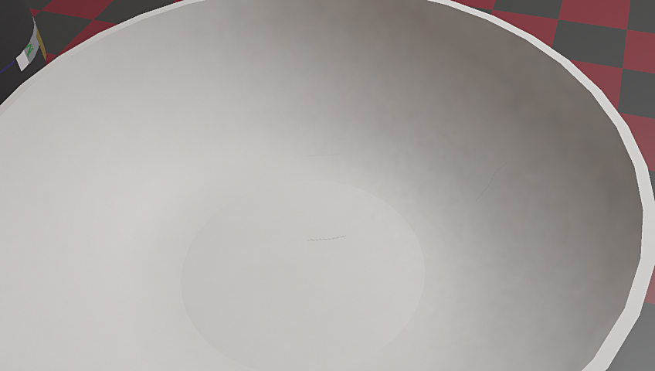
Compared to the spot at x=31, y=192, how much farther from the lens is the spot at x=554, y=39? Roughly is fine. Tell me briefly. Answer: Estimated 0.09 meters.
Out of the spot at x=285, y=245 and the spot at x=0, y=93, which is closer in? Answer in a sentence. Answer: The closer one is the spot at x=285, y=245.
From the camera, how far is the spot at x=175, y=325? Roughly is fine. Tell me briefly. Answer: About 0.20 meters from the camera.
